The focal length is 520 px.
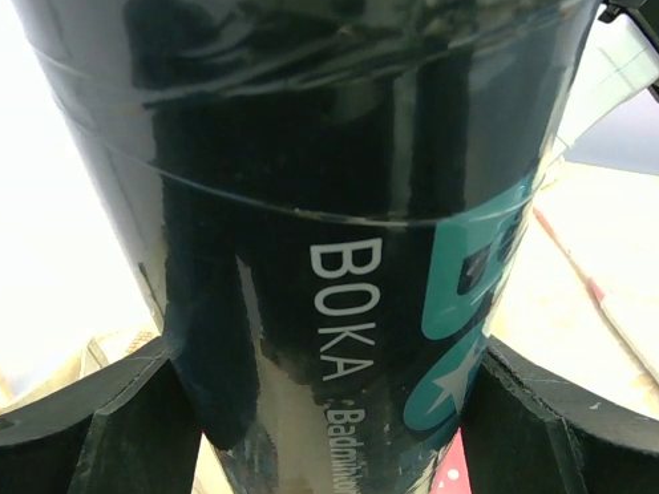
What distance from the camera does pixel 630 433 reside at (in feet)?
0.228

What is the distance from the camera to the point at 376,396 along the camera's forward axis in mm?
87

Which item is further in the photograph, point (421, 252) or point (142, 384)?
point (142, 384)

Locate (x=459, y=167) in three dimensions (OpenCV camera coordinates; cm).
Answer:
(1.5, -0.9, 6.1)

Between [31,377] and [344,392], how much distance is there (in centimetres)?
80.9

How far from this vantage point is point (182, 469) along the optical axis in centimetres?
11.8

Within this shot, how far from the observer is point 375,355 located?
0.259 ft

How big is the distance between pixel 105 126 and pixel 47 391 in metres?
0.357

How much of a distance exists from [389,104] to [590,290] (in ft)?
2.166

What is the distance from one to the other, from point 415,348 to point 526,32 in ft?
0.154

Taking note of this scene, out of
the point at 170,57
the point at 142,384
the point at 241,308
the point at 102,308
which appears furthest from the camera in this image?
the point at 102,308

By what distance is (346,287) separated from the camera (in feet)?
0.227

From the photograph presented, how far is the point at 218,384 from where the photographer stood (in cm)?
9.1

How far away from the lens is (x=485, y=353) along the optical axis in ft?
0.373

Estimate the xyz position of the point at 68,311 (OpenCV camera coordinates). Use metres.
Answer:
(-0.388, 0.096, 0.761)

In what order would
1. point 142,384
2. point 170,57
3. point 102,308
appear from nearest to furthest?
1. point 170,57
2. point 142,384
3. point 102,308

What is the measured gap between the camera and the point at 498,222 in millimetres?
72

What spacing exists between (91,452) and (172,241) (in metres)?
0.034

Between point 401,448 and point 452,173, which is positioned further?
point 401,448

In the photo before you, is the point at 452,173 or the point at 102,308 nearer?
the point at 452,173

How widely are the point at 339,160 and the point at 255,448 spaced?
69 mm

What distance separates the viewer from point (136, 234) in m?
0.073

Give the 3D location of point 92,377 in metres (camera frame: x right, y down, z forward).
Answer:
(-0.045, 0.025, 0.098)
